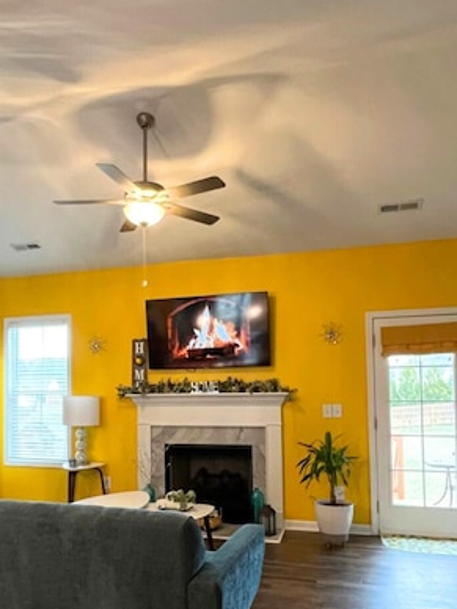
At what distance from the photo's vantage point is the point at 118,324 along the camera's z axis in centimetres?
607

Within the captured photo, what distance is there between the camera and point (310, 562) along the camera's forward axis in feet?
14.0

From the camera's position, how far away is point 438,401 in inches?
208

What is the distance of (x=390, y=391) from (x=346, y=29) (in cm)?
337

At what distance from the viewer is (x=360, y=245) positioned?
5.68m

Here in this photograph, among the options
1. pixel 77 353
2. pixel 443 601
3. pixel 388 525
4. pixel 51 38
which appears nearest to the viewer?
pixel 51 38

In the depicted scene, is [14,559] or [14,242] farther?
[14,242]

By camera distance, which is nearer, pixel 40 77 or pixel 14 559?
pixel 14 559

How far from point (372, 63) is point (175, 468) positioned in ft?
13.3

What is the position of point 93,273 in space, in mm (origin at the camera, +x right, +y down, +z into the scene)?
(-1601, -316, 6219)

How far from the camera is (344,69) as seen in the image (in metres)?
3.89

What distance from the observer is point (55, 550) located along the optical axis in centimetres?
211

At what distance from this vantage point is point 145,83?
358 cm

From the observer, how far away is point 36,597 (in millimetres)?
2122

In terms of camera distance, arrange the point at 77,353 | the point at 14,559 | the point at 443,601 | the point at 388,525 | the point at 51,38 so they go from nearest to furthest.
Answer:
the point at 14,559 → the point at 51,38 → the point at 443,601 → the point at 388,525 → the point at 77,353

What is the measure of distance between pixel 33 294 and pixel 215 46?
13.7 ft

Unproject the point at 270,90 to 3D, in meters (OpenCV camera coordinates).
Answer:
(0.25, -1.43, 3.99)

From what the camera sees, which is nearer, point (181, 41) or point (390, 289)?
point (181, 41)

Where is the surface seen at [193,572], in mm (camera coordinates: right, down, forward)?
(-144, 1094, 2061)

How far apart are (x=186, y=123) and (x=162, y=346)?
249 centimetres

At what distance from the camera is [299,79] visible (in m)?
3.94

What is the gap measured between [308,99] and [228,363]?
2665 mm

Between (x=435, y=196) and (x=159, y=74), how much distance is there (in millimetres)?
2751
